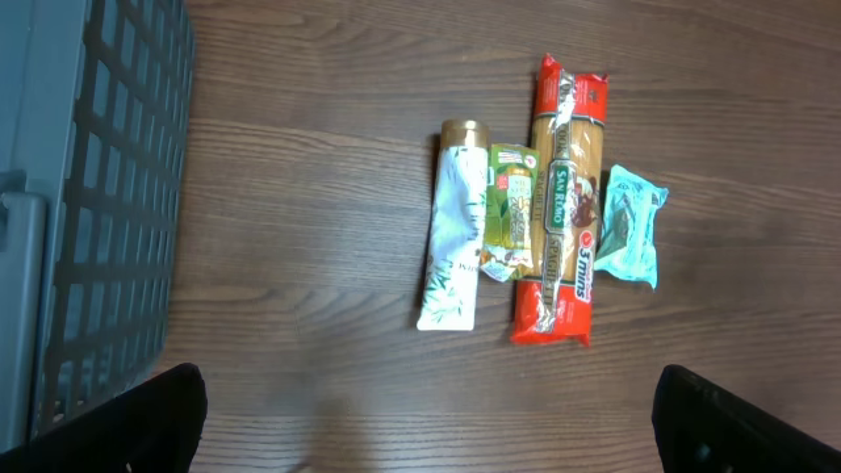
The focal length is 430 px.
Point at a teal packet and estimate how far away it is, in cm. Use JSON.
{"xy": [626, 256], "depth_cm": 46.6}
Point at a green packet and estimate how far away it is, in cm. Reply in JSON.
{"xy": [506, 263], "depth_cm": 42.8}
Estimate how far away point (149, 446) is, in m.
0.079
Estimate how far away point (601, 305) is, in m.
0.493
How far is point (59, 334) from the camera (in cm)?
18.3
